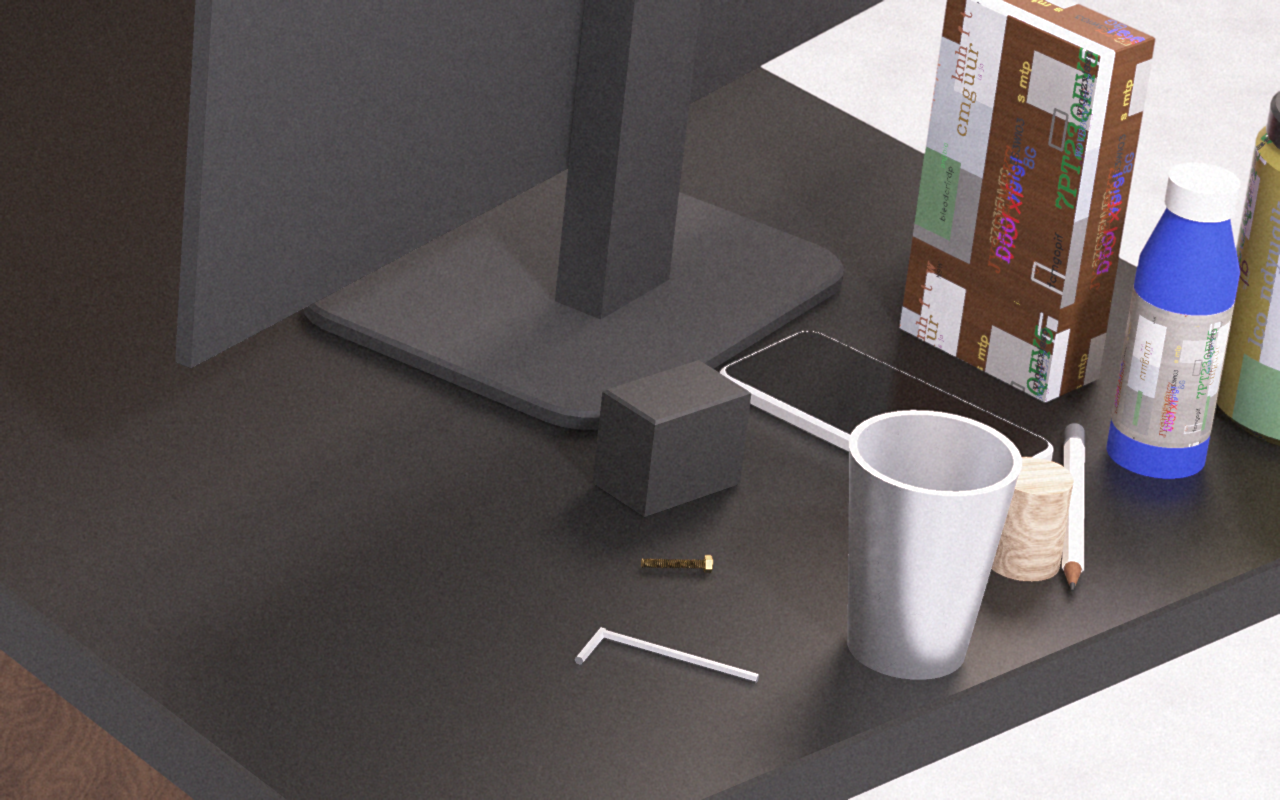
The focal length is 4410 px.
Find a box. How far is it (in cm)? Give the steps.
Pixel: (1026, 189)
Endpoints: (921, 178), (1126, 212)
Apparent size = √((1126 - 921)² + (212 - 178)²) = 208 px
Real size ≈ 9.4 cm
Distance = focal length × real size / apparent size = 4410 × 9.4 / 208 = 199.3 cm
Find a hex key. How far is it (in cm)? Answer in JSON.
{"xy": [664, 653], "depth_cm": 172.4}
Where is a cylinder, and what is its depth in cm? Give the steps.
Pixel: (1035, 522)
Endpoints: (1022, 580), (1053, 462)
Apparent size = √((1053 - 1022)² + (580 - 462)²) = 122 px
Real size ≈ 5.0 cm
Distance = focal length × real size / apparent size = 4410 × 5.0 / 122 = 180.7 cm
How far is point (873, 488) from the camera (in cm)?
169.1
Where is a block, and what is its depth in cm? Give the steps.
Pixel: (671, 438)
Endpoints: (595, 463), (748, 413)
Apparent size = √((748 - 595)² + (463 - 413)²) = 161 px
Real size ≈ 6.7 cm
Distance = focal length × real size / apparent size = 4410 × 6.7 / 161 = 183.5 cm
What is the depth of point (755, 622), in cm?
175.6
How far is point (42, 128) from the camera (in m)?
2.094
